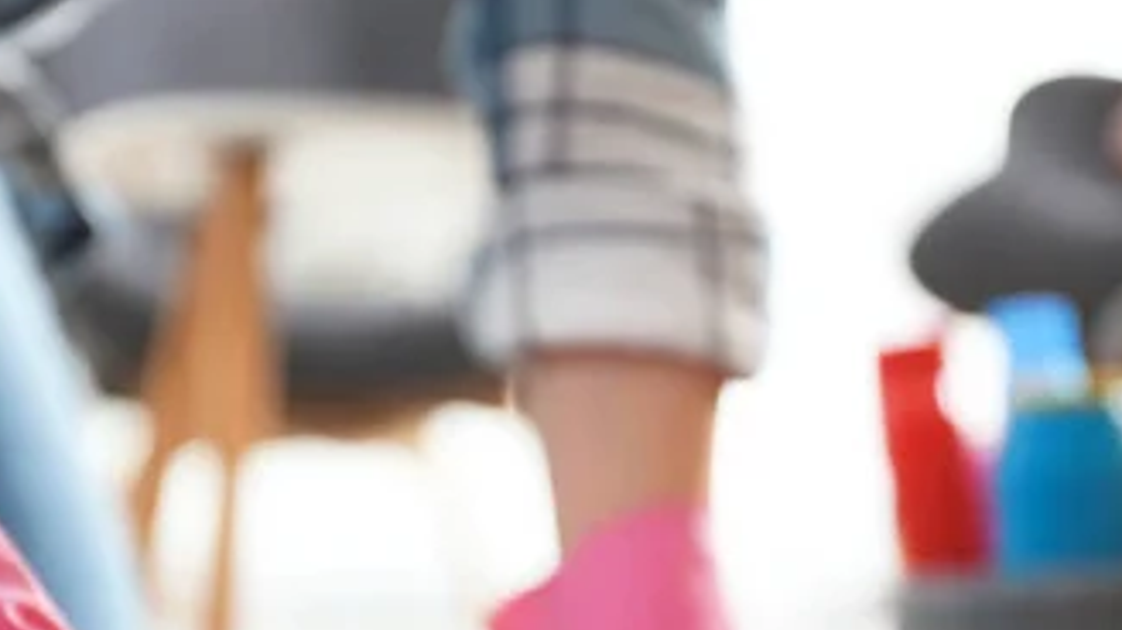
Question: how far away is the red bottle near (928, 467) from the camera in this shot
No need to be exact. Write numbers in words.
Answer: one hundred fifty-five centimetres

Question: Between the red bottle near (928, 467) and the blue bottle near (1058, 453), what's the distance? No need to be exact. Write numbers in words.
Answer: seven centimetres

